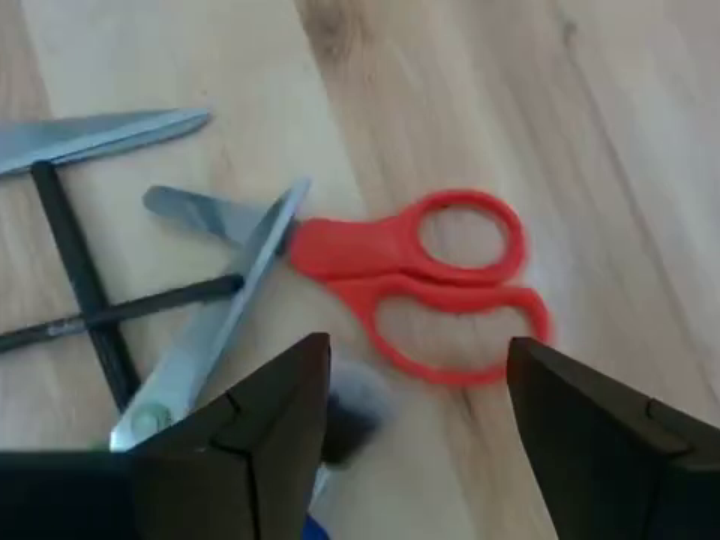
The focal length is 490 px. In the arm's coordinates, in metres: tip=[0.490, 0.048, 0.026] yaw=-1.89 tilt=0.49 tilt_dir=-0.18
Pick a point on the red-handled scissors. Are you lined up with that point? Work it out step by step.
Red-handled scissors: at (420, 278)
Spot straight below the gripper: (419, 350)
Error right in the picture ≈ 0.001 m
Error up in the picture ≈ 0.020 m
Picture right, in the arm's axes = (cos(yaw), sin(yaw)) = (cos(-1.89), sin(-1.89)) = (-0.314, -0.949)
Picture up, in the arm's axes = (-sin(yaw), cos(yaw)) = (0.949, -0.314)
Move = error right * picture right + error up * picture up = 0.001 * (-0.314, -0.949) + 0.020 * (0.949, -0.314) = (0.019, -0.007) m
Goal = tip + move = (0.490, 0.048) + (0.019, -0.007) = (0.509, 0.041) m
Length of the move = sqrt(0.019^2 + (-0.007)^2) = 0.02025 m
Lined up (within 0.02 m)? 0.02025 >= 0.02, so no
